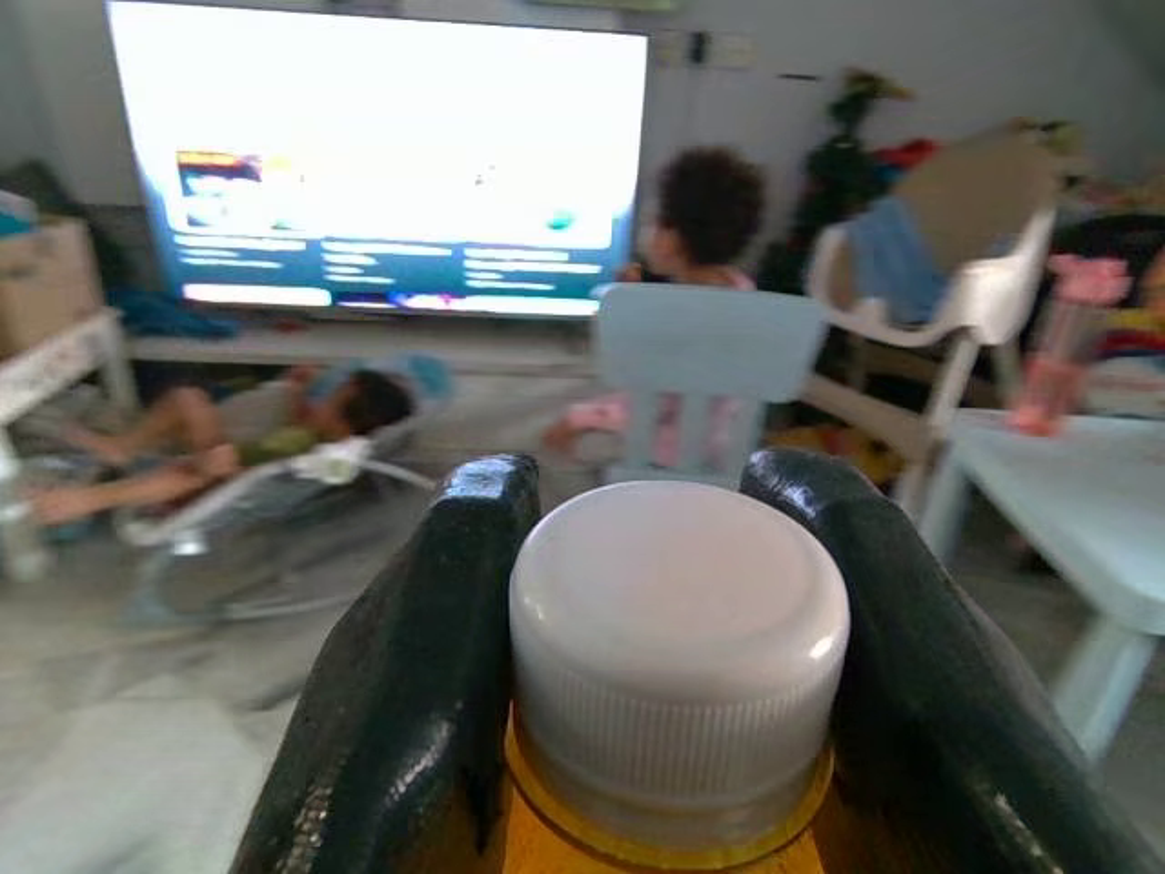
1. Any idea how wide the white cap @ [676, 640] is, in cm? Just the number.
2.8
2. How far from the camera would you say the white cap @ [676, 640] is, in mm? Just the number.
59
